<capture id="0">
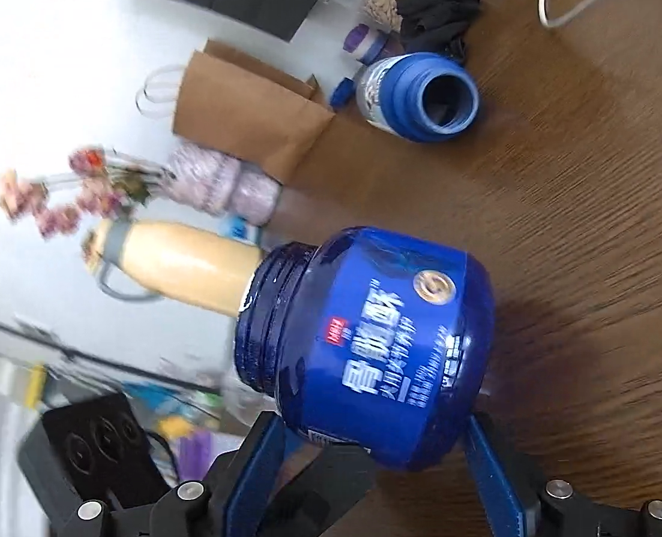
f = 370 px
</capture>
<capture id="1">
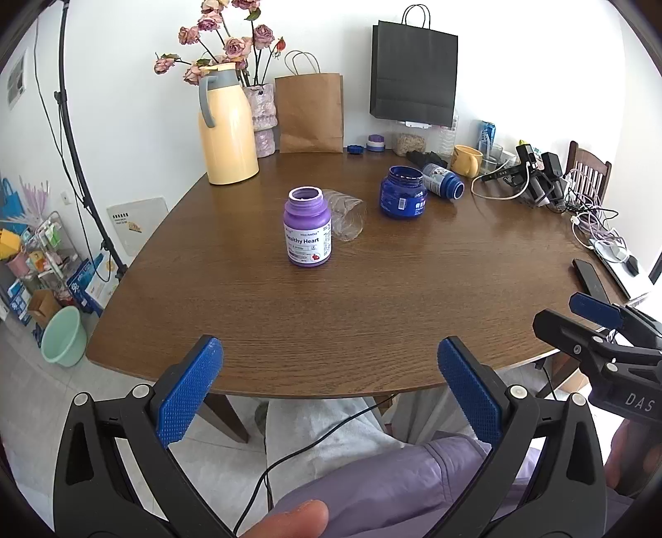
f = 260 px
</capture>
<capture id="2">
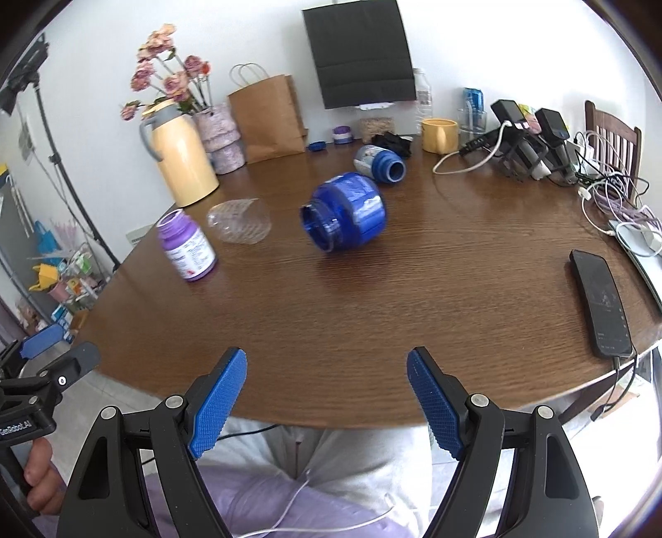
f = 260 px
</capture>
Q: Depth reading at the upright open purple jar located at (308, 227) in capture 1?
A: 309 mm
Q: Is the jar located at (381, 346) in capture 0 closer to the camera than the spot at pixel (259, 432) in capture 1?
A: yep
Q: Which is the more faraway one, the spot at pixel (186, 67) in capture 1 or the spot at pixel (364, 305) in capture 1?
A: the spot at pixel (186, 67) in capture 1
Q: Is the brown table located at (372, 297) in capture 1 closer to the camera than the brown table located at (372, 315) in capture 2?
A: nope
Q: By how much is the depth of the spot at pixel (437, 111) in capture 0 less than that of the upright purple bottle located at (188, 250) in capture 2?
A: 107 mm
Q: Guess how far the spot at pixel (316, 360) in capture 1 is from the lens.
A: 249 mm
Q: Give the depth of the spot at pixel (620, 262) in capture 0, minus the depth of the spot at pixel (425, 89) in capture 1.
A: -478 mm
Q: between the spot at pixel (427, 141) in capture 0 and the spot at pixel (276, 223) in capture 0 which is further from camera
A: the spot at pixel (276, 223) in capture 0
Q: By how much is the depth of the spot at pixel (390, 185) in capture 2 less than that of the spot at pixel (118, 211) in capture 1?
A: 473 mm
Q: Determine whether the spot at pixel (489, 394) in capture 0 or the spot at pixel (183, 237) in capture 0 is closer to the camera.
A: the spot at pixel (489, 394) in capture 0
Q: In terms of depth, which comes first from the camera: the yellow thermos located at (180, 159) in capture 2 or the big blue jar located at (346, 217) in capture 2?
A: the big blue jar
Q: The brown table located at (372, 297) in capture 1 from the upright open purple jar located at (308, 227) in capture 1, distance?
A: 117 mm
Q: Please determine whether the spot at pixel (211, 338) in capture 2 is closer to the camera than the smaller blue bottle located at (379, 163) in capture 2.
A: yep
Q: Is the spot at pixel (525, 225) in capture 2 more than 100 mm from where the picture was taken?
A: yep
